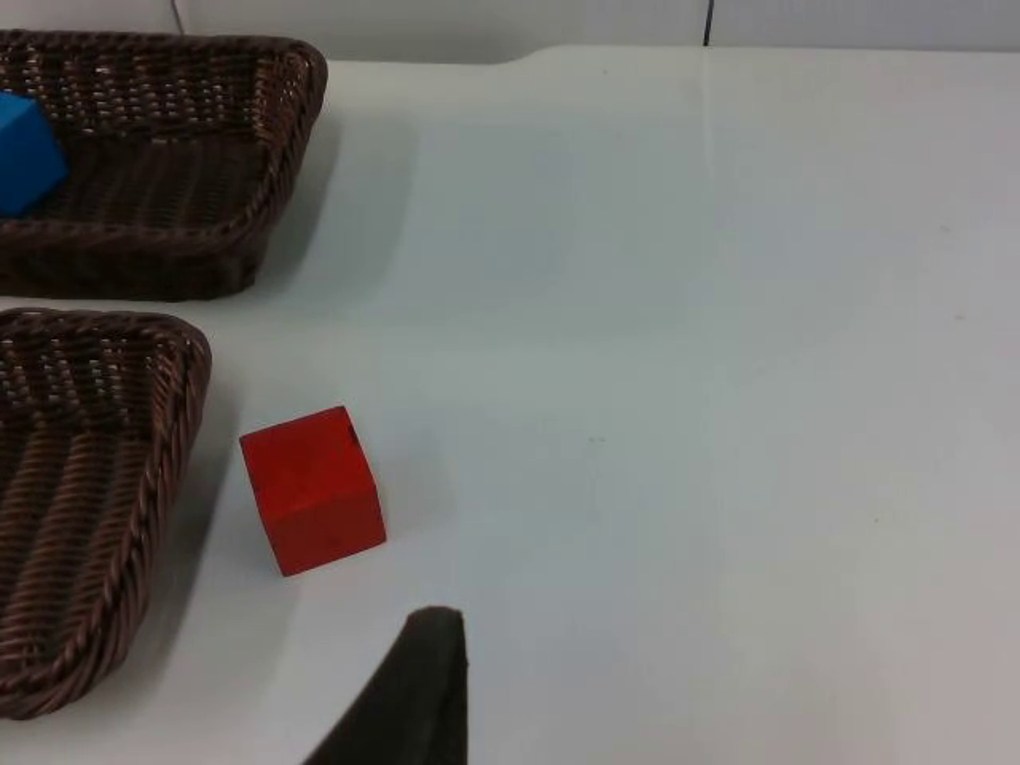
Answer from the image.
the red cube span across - 0.05 m
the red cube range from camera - 0.41 m
